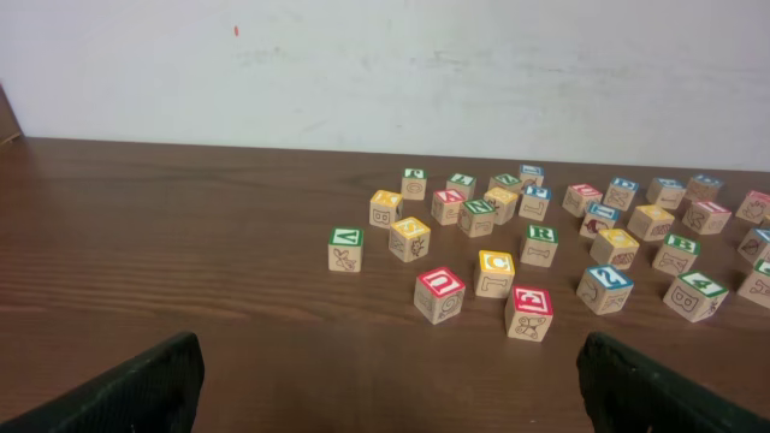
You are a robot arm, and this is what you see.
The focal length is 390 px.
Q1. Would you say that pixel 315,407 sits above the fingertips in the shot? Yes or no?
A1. no

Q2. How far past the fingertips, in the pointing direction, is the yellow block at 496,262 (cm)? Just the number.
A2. 22.5

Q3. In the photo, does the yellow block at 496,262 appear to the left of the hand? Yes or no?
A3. no

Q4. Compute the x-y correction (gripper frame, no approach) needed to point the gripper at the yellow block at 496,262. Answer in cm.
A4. 9.7 right, 11.8 down

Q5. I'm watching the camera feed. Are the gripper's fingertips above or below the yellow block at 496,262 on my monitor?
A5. below

